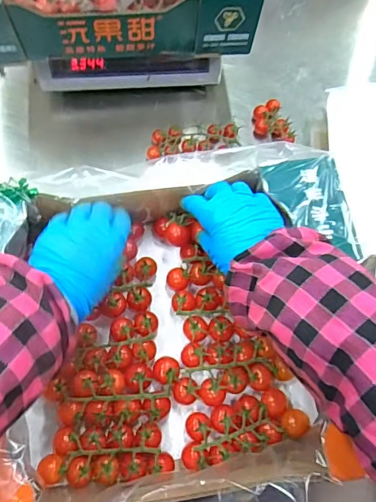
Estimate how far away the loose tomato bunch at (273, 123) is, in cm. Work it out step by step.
Endpoints: (253, 134), (295, 134)
True size ≈ 6.7 cm
Apparent size = 295 - 253 = 42 px
Focal length ≈ 430 px
Depth = focal length · true size / apparent size = 430 · 6.7 / 42 = 68.6 cm
